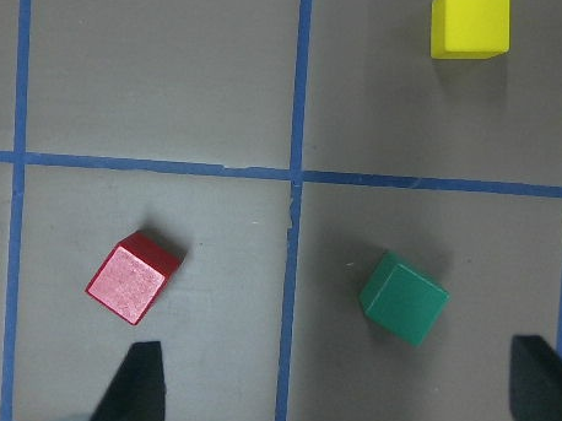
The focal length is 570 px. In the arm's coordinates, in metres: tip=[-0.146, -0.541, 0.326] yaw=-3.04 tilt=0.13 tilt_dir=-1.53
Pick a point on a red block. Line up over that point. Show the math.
Red block: at (139, 268)
Going straight down, the gripper lands at: (303, 218)
Gap right in the picture: about -0.129 m
Gap up in the picture: about -0.030 m
Picture right, in the arm's axes = (cos(yaw), sin(yaw)) = (cos(-3.04), sin(-3.04)) = (-0.995, -0.101)
Picture up, in the arm's axes = (-sin(yaw), cos(yaw)) = (0.101, -0.995)
Move = gap right * picture right + gap up * picture up = -0.129 * (-0.995, -0.101) + (-0.030) * (0.101, -0.995) = (0.125, 0.043) m
Goal = tip + move = (-0.146, -0.541) + (0.125, 0.043) = (-0.021, -0.498) m
Length of the move = sqrt(0.125^2 + 0.043^2) = 0.132 m
Lined up before the move (within 0.02 m)? 0.132 >= 0.02, so no
